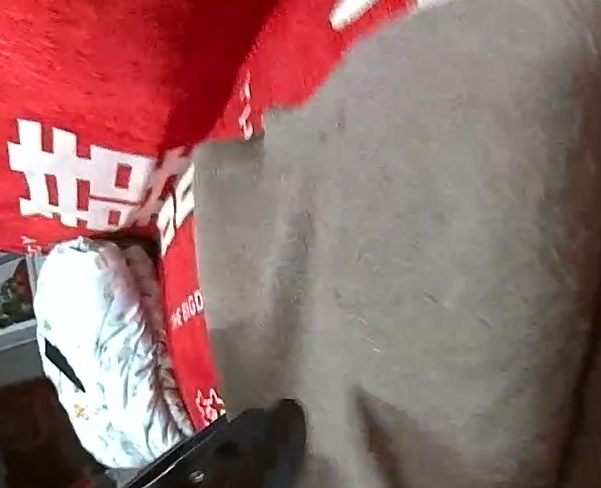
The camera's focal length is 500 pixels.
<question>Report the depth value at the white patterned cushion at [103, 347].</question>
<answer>889 mm</answer>
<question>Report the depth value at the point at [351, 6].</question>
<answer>243 mm</answer>
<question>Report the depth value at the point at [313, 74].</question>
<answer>290 mm</answer>
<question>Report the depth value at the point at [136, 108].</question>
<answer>449 mm</answer>
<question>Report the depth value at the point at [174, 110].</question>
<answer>469 mm</answer>
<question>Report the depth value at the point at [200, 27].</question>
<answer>337 mm</answer>
